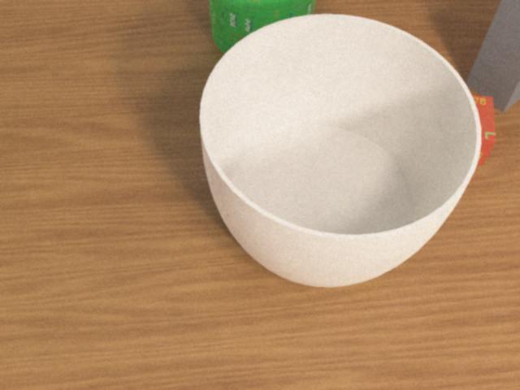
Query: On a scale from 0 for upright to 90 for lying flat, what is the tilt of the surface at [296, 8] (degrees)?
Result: approx. 2 deg
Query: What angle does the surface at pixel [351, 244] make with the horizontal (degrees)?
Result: approx. 90 deg
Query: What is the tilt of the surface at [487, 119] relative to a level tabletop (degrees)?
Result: approx. 0 deg
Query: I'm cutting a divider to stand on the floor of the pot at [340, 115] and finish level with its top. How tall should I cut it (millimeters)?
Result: approx. 135 millimeters
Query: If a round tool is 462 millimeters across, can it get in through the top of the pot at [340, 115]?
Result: no
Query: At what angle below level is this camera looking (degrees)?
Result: approx. 58 deg
